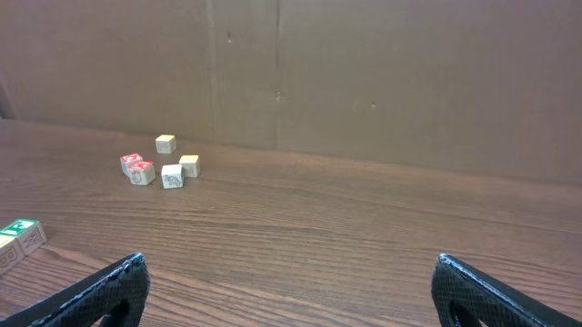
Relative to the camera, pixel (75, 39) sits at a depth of 26.7 inches.
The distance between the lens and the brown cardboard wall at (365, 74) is 21.8 inches.
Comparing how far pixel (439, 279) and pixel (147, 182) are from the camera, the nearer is pixel (439, 279).
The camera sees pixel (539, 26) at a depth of 18.2 inches.
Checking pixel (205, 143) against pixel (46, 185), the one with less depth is pixel (46, 185).
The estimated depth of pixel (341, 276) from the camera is 13.1 inches.
